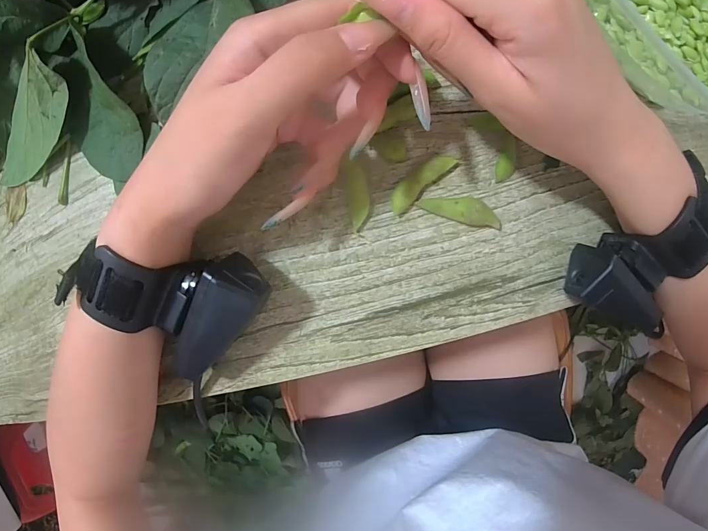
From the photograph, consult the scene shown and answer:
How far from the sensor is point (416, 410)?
0.470 metres

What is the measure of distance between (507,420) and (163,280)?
47.1 cm

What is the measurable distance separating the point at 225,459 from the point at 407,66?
95.1 centimetres

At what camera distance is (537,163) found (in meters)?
0.214

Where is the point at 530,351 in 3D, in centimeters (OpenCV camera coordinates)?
(22.1, 10.6, 47.5)

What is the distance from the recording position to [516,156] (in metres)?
0.214

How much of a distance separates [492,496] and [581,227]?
19.2 centimetres

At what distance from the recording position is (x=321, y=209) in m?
0.223

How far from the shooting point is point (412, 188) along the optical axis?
21.2 cm

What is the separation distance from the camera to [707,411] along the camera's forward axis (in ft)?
0.615

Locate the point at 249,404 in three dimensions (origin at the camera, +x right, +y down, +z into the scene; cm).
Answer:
(-22.4, 29.5, 82.0)

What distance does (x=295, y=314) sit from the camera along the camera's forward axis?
0.757 ft

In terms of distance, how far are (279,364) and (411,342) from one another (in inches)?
3.07

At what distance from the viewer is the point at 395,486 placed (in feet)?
1.030

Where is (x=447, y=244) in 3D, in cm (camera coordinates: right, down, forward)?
(5.1, -1.2, 22.2)

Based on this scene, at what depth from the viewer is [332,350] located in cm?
23.2

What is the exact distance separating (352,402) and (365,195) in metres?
0.289
